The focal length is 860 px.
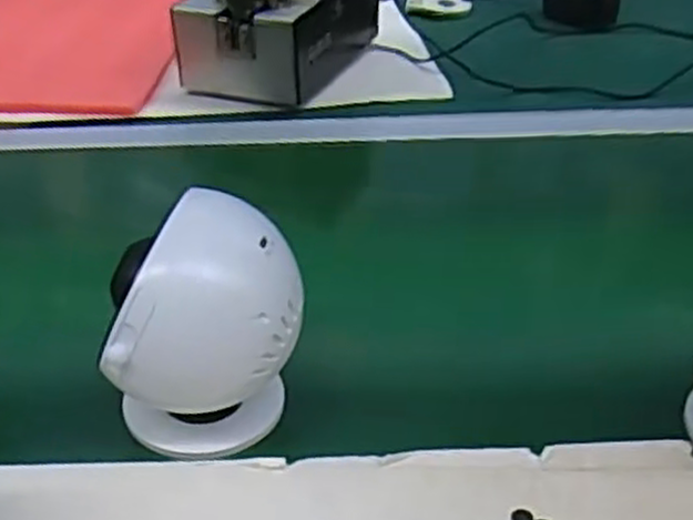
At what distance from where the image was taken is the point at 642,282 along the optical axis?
1.24 m

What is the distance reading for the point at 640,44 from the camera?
921 mm

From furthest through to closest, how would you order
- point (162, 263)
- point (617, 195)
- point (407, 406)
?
point (407, 406), point (617, 195), point (162, 263)

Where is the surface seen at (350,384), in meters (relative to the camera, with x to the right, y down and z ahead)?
(0.004, 0.201, 1.366)

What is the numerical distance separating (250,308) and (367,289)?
0.95m

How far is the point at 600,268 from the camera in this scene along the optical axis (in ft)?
4.14

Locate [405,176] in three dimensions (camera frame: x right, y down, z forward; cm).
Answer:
(8.1, -11.6, 127.7)

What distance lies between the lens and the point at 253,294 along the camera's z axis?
0.38 metres

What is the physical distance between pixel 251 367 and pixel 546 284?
967mm

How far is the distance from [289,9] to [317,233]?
556mm

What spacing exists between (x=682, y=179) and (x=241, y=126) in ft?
2.12

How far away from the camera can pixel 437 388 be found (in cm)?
136.6

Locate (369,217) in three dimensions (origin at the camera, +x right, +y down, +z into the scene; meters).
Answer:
(0.030, -0.059, 1.296)

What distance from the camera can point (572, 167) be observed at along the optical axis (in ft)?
4.05

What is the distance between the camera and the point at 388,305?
1340mm

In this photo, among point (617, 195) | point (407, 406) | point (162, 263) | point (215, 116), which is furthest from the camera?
point (407, 406)

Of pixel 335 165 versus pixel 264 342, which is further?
pixel 335 165

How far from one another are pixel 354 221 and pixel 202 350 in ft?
3.01

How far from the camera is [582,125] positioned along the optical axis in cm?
79.4

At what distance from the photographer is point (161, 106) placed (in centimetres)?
78.9

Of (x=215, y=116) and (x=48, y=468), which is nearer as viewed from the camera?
(x=48, y=468)

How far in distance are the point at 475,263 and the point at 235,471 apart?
94.2 centimetres
